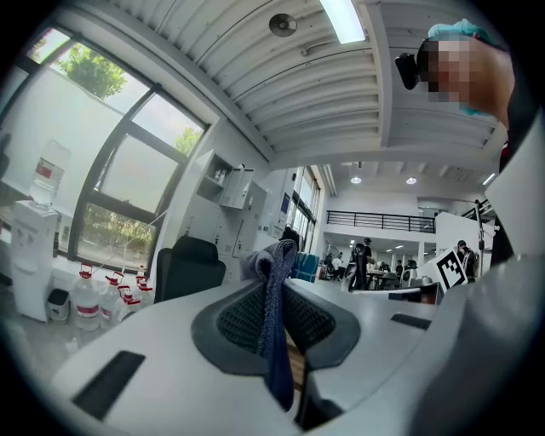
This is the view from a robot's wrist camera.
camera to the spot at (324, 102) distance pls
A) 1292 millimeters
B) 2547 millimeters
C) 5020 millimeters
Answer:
A
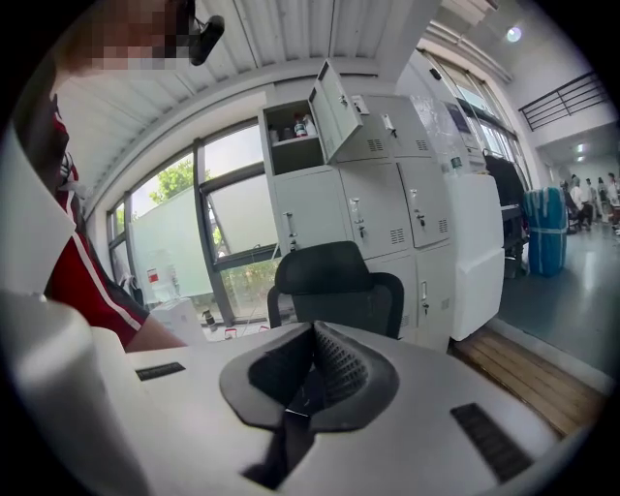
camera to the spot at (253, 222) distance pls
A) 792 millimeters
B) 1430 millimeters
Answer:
B
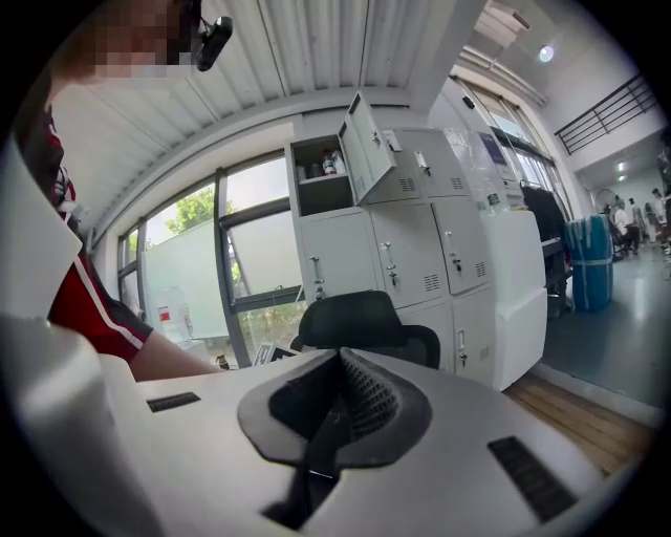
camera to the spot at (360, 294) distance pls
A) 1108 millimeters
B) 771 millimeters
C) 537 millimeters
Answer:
C
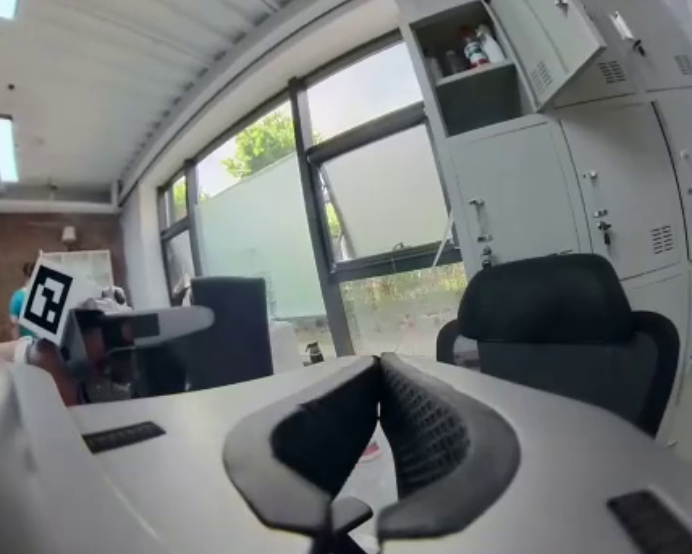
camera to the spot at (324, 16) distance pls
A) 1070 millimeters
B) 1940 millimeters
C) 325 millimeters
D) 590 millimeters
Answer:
A
